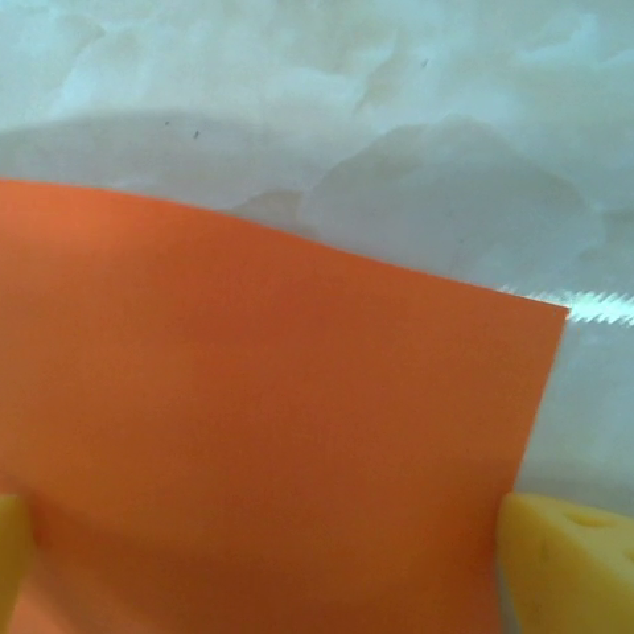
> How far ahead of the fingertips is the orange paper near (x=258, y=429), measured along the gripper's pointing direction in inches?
0.4 inches
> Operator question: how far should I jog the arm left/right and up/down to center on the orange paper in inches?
0.0 inches to the left, then 0.5 inches up
